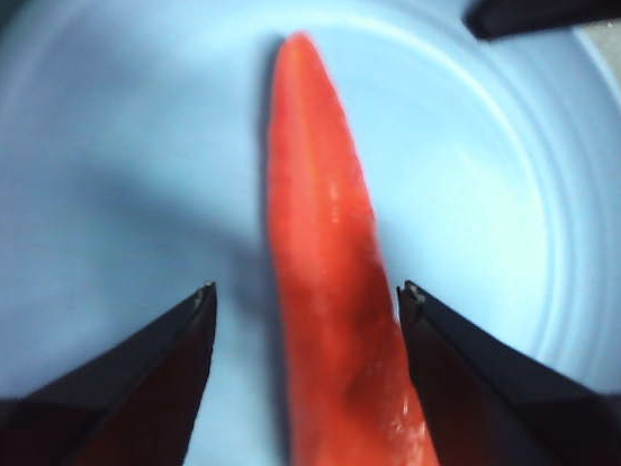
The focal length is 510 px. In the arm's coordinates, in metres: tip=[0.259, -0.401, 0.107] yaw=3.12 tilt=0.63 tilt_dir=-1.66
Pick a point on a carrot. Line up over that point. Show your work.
Carrot: at (354, 412)
Where the gripper would land: (304, 309)
Error right in the image ~ 0.016 m
Error up in the image ~ -0.033 m
Image right, in the arm's axes = (cos(yaw), sin(yaw)) = (cos(3.12), sin(3.12)) = (-1.000, 0.022)
Image up, in the arm's axes = (-sin(yaw), cos(yaw)) = (-0.022, -1.000)
Move = error right * image right + error up * image up = 0.016 * (-1.000, 0.022) + (-0.033) * (-0.022, -1.000) = (-0.015, 0.033) m
New position = tip + move = (0.259, -0.401) + (-0.015, 0.033) = (0.244, -0.368) m
Distance to move = sqrt((-0.015)**2 + 0.033**2) = 0.036 m
Lined up before the move (within 0.02 m)? 0.036 >= 0.02, so no
